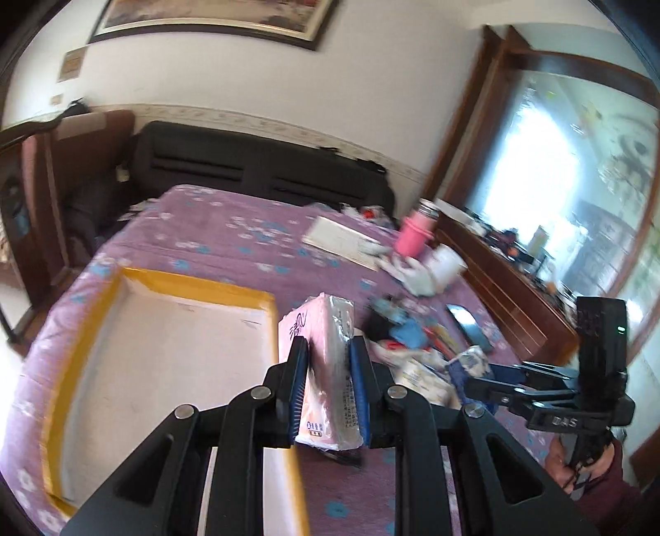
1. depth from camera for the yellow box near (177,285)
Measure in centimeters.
approx. 30.4 centimeters
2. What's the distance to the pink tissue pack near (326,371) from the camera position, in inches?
approx. 4.0 inches
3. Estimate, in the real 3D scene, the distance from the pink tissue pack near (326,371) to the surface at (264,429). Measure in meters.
approx. 0.042 meters
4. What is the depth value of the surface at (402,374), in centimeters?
approx. 30.2 centimeters
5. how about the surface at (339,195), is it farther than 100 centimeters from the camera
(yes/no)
yes
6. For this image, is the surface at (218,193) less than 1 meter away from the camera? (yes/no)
yes
